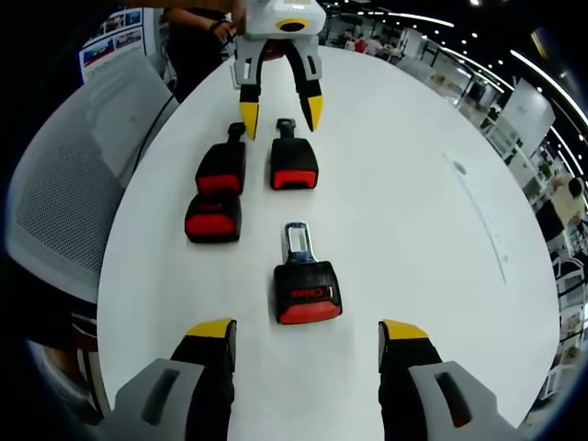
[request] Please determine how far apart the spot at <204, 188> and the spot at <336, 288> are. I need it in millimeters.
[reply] 161 mm
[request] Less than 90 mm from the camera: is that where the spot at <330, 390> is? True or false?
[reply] False
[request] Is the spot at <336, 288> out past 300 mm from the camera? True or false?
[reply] False
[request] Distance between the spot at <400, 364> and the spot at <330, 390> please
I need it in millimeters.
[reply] Somewhere around 109 mm.
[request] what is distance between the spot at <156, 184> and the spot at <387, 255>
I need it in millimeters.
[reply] Roughly 301 mm in a straight line.
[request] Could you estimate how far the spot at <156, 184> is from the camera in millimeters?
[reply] That's 208 mm.
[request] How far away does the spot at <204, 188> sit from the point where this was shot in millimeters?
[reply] I'd say 185 mm.
